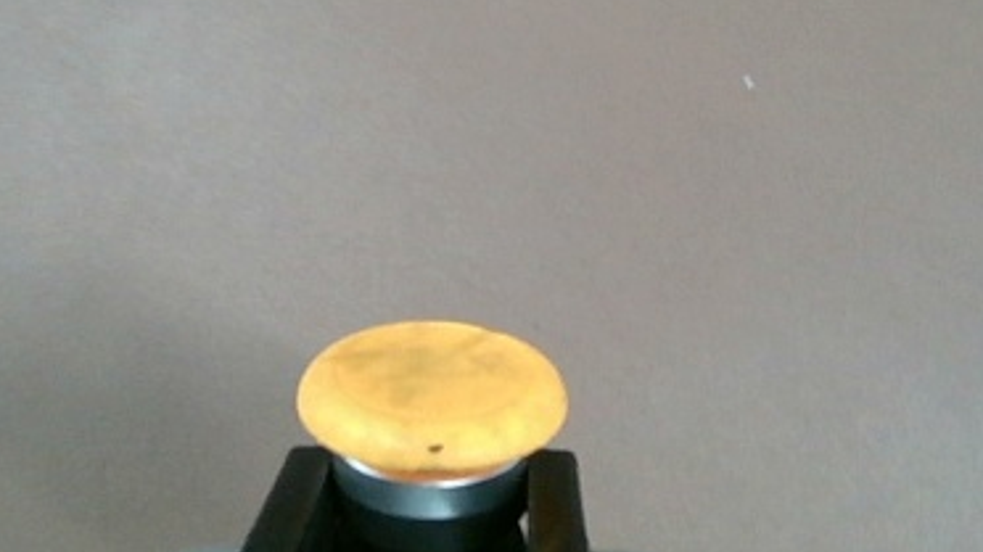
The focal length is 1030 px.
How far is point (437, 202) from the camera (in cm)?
34.1
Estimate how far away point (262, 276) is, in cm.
33.8
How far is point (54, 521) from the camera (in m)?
0.321
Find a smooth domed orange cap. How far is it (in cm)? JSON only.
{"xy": [413, 397], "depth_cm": 14.8}
